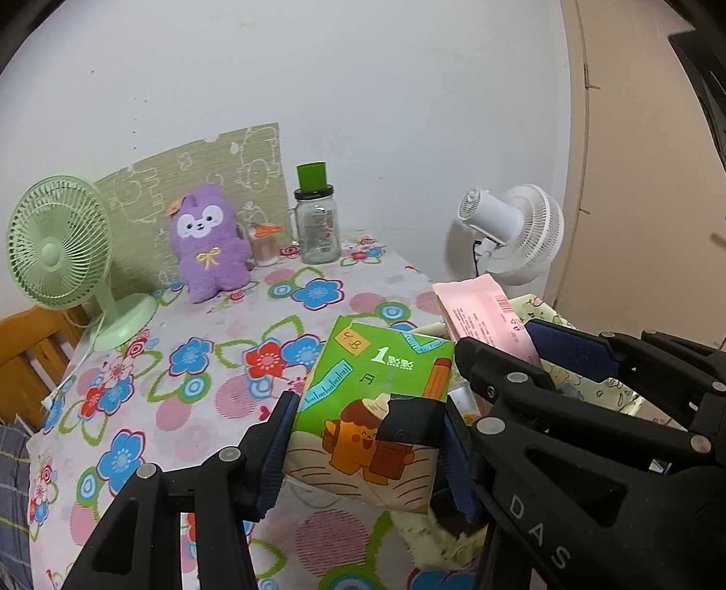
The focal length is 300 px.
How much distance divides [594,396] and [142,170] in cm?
76.4

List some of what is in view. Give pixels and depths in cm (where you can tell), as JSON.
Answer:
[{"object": "green tissue pack", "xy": [374, 399], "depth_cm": 9.9}, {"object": "green desk fan", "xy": [59, 245]}, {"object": "green lid", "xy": [312, 177], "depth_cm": 48.0}, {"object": "small jar", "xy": [265, 243], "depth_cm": 54.7}, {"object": "purple plush toy", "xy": [207, 240], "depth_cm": 46.1}]

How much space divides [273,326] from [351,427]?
0.33m

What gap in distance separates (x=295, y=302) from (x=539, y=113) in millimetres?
1022

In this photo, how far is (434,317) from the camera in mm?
395

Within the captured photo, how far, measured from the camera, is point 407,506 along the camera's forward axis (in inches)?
2.98

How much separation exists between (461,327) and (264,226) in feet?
1.58

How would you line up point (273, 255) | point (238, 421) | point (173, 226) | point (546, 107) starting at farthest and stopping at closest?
point (546, 107) → point (273, 255) → point (173, 226) → point (238, 421)

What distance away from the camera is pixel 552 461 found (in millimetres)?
46

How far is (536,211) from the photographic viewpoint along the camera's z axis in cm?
62.2

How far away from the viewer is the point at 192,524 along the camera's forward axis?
16.5cm

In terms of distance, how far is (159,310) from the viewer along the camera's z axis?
47.1 centimetres

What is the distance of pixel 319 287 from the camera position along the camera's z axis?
1.575 feet

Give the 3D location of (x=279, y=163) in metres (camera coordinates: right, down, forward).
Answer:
(-0.175, -0.279, 0.564)

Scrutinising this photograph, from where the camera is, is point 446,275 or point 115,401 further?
point 446,275

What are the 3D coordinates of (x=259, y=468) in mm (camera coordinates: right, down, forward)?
(-28, 45, 65)

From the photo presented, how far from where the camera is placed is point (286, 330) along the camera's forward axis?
1.284ft

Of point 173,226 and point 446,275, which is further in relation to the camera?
point 446,275
